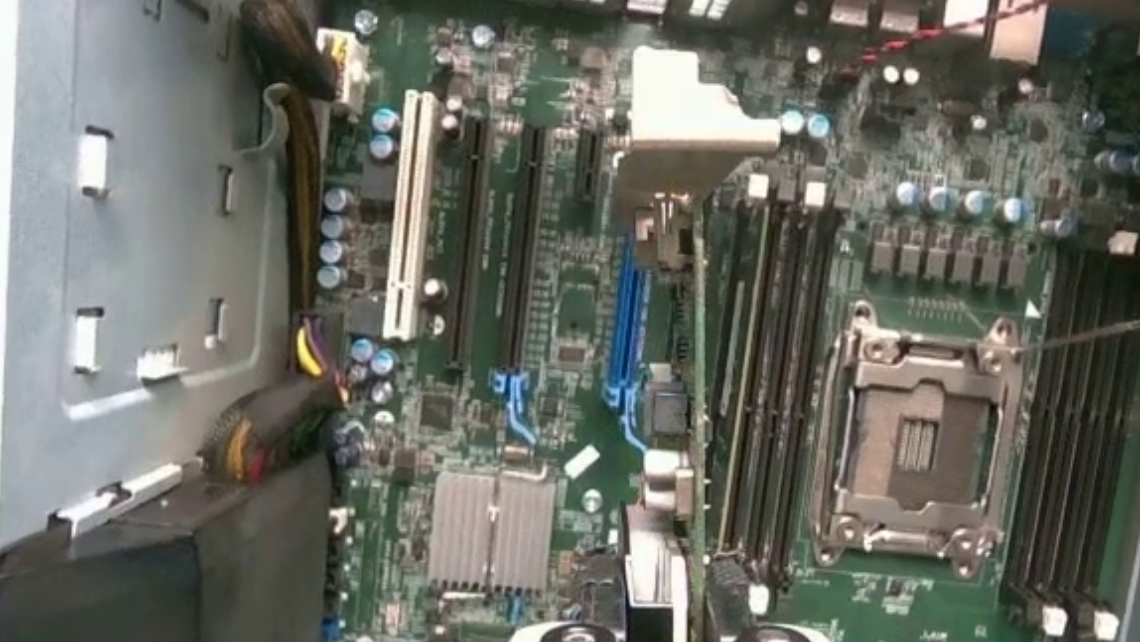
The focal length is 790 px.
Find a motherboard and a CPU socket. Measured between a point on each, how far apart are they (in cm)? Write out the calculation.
Motherboard: pixel (823, 380), depth ≈ 29.5 cm
CPU socket: pixel (924, 410), depth ≈ 29.6 cm
Difference across the image ≈ 4.1 cm
Depth difference = 29.6 - 29.5 = 0.1 cm
Total distance = sqrt(difference across the image^2 + depth difference^2) = sqrt(4.1^2 + 0.1^2) = 4.1 cm
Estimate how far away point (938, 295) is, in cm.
29.5
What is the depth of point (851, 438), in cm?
29.6
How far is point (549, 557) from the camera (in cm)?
29.7
